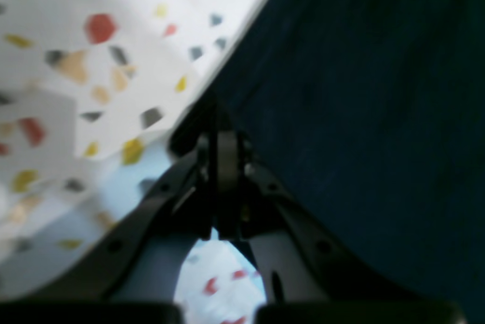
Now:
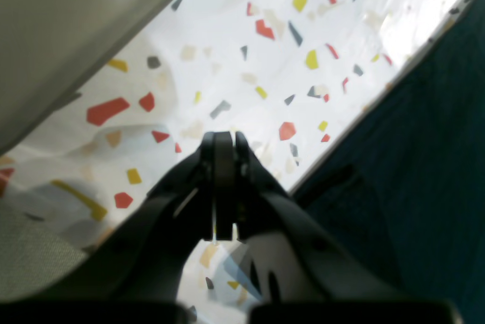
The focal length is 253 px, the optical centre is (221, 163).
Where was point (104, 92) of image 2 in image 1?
out of view
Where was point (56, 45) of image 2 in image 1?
out of view
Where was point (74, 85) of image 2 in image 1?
out of view
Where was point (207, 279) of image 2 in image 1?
[19, 238]
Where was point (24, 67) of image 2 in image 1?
out of view
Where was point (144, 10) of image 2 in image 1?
out of view
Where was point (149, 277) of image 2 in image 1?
on the gripper
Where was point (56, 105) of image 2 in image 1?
out of view
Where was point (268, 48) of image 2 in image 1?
out of view
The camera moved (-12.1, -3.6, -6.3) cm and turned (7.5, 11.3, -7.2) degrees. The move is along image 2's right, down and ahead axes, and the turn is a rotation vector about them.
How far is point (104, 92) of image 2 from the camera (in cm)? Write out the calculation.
In image 1: out of view, so can't triangulate
Depth by eye ≈ 12.9 cm
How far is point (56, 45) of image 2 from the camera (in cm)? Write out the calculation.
In image 1: out of view, so can't triangulate
Depth by eye ≈ 12.4 cm
